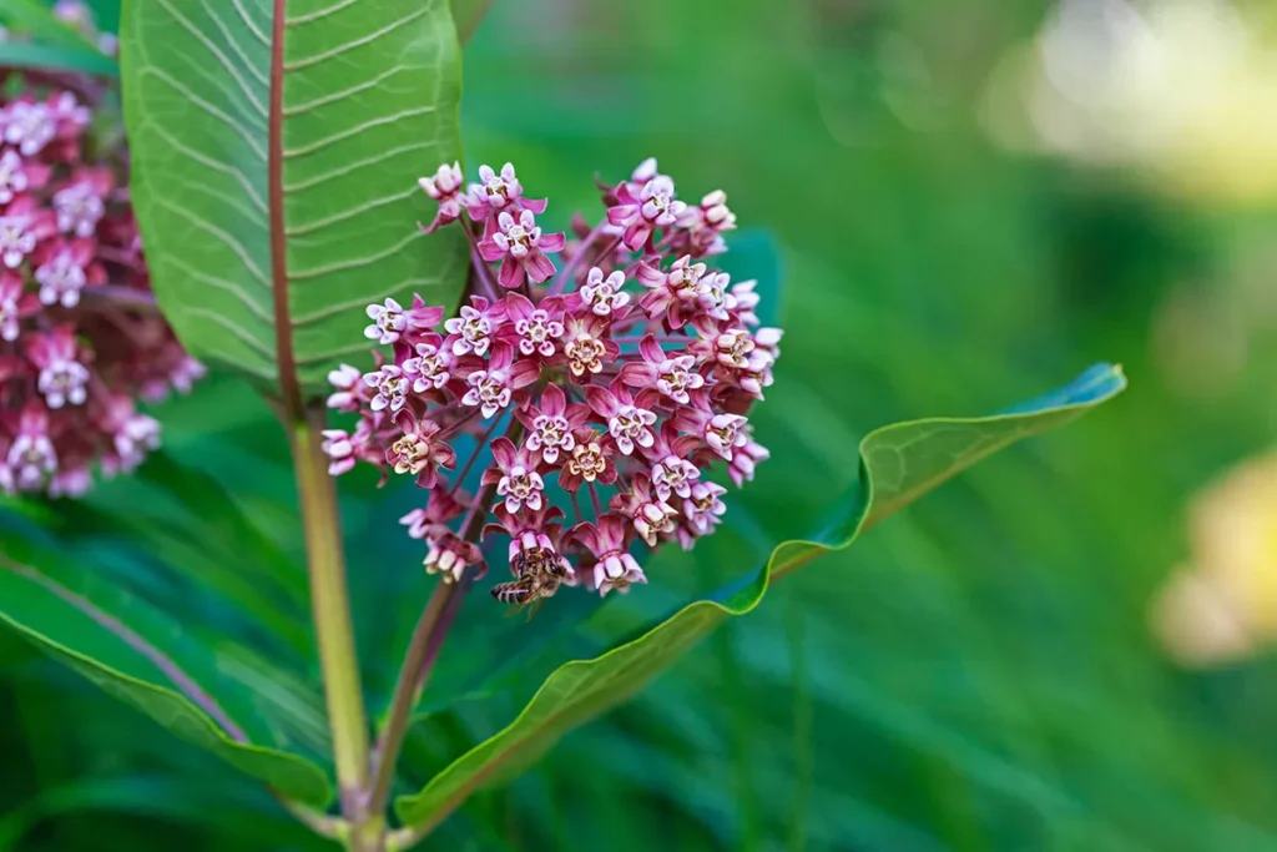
the small pink flower at pixel column 662, row 372 z distance from camera (centimeters): 28.7
the leaf vein at pixel column 356, row 130 depth from viewpoint (centimeters): 30.2
the magenta flower crown at pixel column 566, row 386 z distance from camera (centimeters): 29.3
front-most of the surface at column 132, row 353, the surface at column 918, row 455: surface at column 918, row 455
